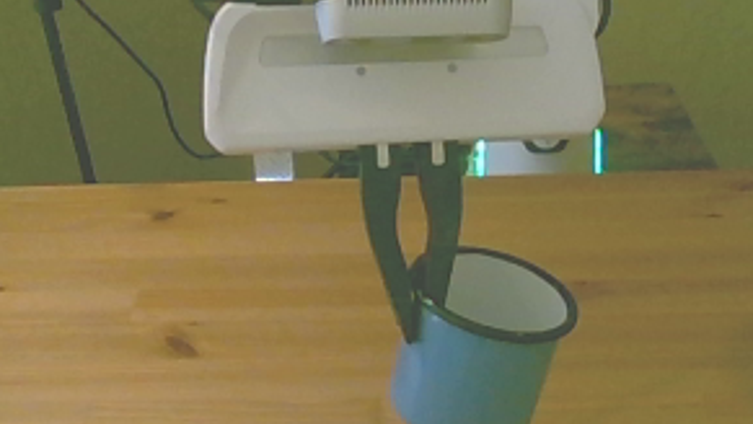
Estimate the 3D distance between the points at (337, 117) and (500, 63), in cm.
8.6
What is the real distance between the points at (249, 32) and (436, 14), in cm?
9.1
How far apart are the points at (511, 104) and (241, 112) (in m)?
0.132
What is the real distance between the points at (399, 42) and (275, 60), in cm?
6.2
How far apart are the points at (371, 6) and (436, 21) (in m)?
0.035
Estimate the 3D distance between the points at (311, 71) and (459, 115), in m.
0.075
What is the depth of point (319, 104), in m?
0.497
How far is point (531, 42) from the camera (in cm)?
51.1
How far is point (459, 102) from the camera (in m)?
0.505
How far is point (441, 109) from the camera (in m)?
0.504
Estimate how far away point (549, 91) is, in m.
0.510
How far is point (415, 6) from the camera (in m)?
0.489
